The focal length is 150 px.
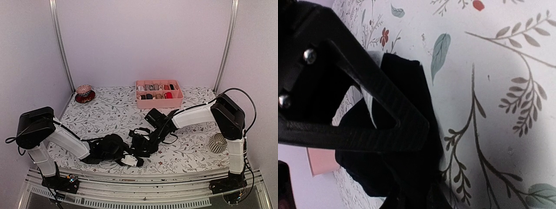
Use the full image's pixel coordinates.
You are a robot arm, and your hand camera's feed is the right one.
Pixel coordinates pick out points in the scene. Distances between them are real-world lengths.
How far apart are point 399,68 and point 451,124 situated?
48 millimetres

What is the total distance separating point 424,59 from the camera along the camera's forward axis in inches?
3.70

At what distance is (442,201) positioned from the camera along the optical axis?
63mm

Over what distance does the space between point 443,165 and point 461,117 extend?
34 mm

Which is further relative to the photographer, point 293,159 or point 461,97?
point 293,159

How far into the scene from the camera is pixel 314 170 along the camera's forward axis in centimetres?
27.4

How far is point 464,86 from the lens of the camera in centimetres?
7.4

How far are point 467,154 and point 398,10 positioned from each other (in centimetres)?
12.5

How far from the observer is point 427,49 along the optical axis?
3.62 inches

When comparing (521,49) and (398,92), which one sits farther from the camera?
(398,92)

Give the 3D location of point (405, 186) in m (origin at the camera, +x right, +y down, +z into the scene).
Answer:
(-0.006, 0.051, 0.079)

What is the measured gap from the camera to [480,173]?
0.067 metres

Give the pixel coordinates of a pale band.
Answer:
(371, 109)

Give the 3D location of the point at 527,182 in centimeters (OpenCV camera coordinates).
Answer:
(5.2, 3.7, 4.8)

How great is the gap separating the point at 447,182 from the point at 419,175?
0.76 inches

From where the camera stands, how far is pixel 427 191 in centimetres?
7.9

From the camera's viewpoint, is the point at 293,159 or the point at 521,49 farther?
the point at 293,159

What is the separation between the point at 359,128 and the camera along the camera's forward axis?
0.062m
